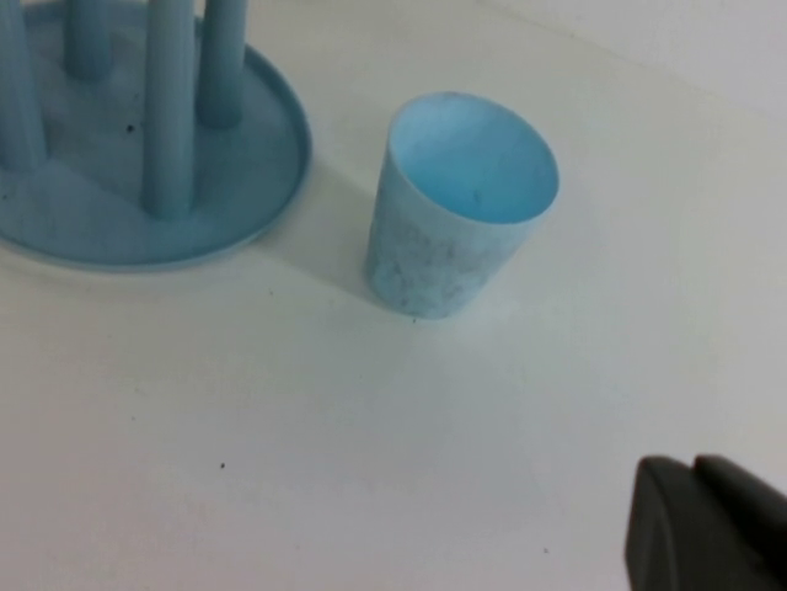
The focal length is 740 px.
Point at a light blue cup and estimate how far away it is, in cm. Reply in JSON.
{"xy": [469, 181], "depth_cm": 36.9}
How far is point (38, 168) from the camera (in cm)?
36.0
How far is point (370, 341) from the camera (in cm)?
35.8
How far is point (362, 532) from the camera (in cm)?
30.5
